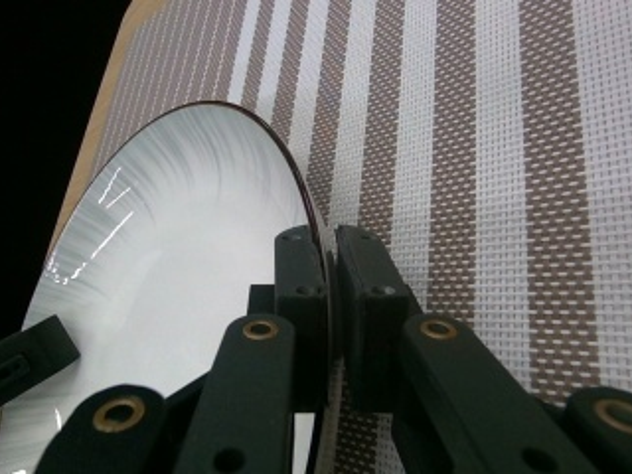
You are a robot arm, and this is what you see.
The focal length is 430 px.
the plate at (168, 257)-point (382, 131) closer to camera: point (382, 131)
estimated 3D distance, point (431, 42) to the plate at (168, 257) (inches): 4.9
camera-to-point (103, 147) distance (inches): 11.3
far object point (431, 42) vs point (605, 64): point (431, 42)
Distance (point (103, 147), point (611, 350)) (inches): 11.8
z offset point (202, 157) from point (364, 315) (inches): 3.5
